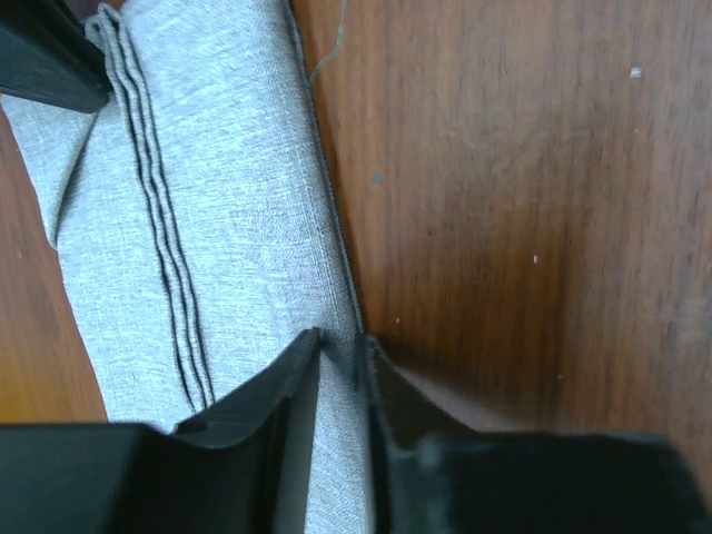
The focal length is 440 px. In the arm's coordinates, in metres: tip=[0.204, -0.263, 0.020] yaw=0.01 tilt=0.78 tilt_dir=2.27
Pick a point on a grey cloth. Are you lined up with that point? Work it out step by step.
Grey cloth: at (186, 200)
Going straight down, the gripper lands at: (339, 342)
Error right in the image ≈ -0.065 m
Error up in the image ≈ 0.045 m
Image right, in the arm's axes = (cos(yaw), sin(yaw)) = (cos(0.01), sin(0.01)) = (1.000, 0.010)
Image up, in the arm's axes = (-sin(yaw), cos(yaw)) = (-0.010, 1.000)
Move = error right · image right + error up · image up = -0.065 · (1.000, 0.010) + 0.045 · (-0.010, 1.000) = (-0.065, 0.044) m
New position = tip + move = (0.204, -0.263) + (-0.065, 0.044) = (0.139, -0.219) m
Distance to move = √((-0.065)² + 0.044²) = 0.078 m
Lined up (within 0.02 m)? 0.078 ≥ 0.02, so no
